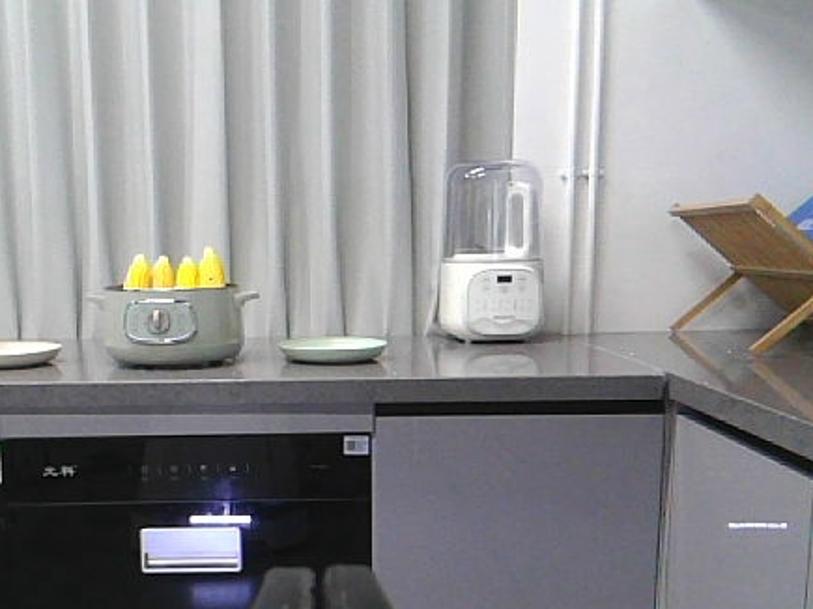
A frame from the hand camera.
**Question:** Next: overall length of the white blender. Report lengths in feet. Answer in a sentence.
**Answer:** The estimated length of the white blender is 1.2 feet.

